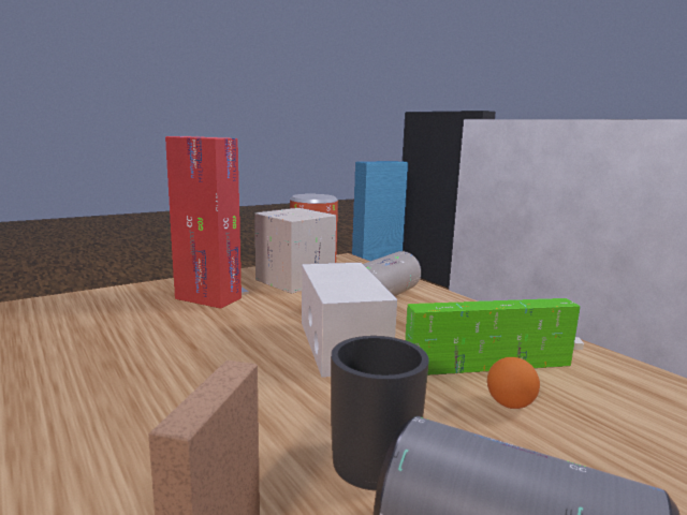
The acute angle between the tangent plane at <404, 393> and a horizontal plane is 90 degrees.
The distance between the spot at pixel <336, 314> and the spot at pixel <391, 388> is 14.8 cm.
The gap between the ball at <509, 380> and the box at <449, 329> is 3.6 cm.
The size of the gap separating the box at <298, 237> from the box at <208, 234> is 5.9 cm.
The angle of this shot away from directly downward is 76 degrees.
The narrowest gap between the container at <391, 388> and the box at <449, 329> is 9.3 cm.
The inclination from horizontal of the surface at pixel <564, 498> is 24 degrees.
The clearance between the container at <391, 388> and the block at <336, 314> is 8.8 cm.
